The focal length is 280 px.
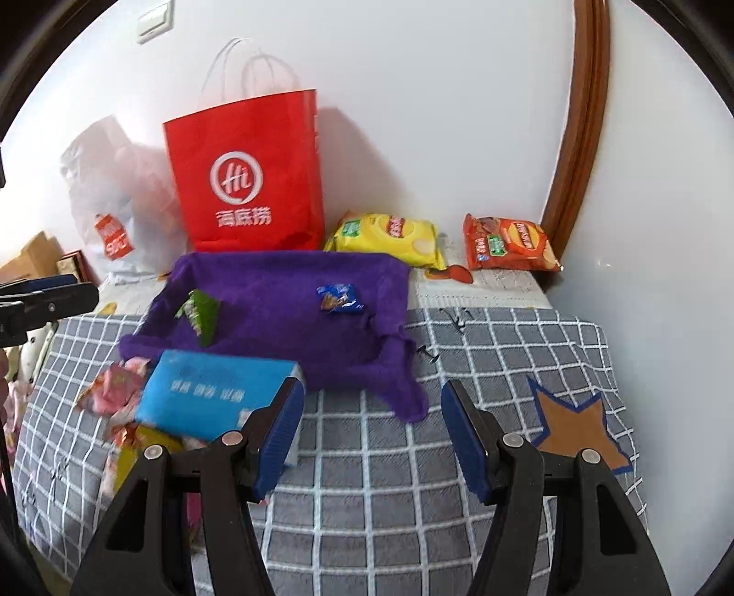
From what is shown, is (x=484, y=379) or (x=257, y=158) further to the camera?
(x=257, y=158)

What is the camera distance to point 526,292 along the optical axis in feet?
1.38

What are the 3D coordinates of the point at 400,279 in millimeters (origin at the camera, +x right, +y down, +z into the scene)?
(37, -44, 379)

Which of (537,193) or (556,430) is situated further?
(537,193)

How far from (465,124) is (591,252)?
12.91 inches

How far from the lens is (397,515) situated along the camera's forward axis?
19.2 centimetres

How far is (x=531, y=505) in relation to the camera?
0.147 feet

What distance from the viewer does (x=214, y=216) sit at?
38.3 cm

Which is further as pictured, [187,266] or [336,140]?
[336,140]

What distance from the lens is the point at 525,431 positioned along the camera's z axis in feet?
0.80

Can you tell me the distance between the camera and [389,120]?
0.39 metres

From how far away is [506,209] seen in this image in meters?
0.50

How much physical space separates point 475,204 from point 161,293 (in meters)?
0.56

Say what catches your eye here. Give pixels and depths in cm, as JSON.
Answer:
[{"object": "blue box", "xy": [211, 394], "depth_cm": 20.5}, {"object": "yellow chip bag", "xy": [386, 234], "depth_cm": 44.4}, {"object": "grey checked cloth", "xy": [482, 349], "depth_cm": 32.4}, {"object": "green snack packet", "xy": [200, 312], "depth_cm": 29.2}, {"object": "red chip bag", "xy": [509, 243], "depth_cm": 45.4}, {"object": "red paper bag", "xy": [248, 174], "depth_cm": 34.0}]

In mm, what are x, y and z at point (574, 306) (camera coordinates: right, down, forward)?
(405, -11, 464)

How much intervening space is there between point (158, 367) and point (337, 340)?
20.5 centimetres

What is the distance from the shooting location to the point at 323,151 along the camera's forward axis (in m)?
0.43

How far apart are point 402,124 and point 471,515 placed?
53.2 centimetres
